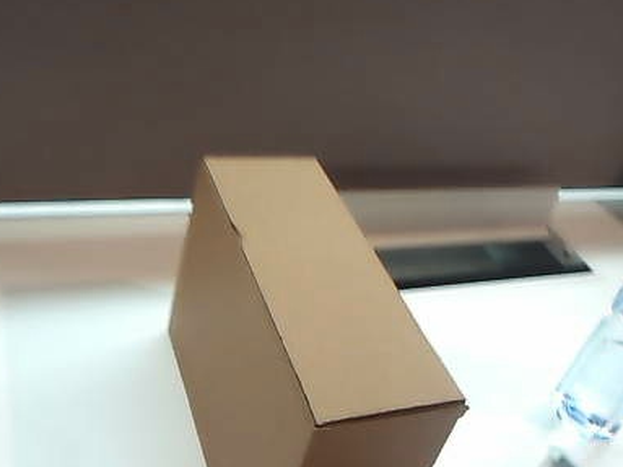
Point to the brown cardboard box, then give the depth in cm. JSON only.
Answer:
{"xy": [296, 365], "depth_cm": 39.3}

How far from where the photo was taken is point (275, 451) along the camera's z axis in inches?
16.27

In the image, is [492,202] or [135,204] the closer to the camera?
[135,204]

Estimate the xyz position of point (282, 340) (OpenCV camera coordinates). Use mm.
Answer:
(-16, 58, 405)

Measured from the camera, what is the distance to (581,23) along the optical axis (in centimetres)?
76.6

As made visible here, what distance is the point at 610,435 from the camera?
0.657m

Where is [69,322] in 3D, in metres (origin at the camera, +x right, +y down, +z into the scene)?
(-0.195, 0.072, 0.608)

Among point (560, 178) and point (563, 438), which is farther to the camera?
point (560, 178)

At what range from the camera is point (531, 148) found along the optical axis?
2.864ft

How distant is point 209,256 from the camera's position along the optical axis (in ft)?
1.691

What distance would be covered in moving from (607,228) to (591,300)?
0.190m

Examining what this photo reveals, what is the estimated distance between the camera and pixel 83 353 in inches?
23.09

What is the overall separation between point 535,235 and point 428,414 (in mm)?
578

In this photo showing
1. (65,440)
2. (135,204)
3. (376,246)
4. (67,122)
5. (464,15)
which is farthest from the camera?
(376,246)

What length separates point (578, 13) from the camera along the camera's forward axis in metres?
0.754

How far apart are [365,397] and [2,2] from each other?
393 millimetres

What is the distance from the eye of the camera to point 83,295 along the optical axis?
0.637m

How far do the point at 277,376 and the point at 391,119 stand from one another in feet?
1.360
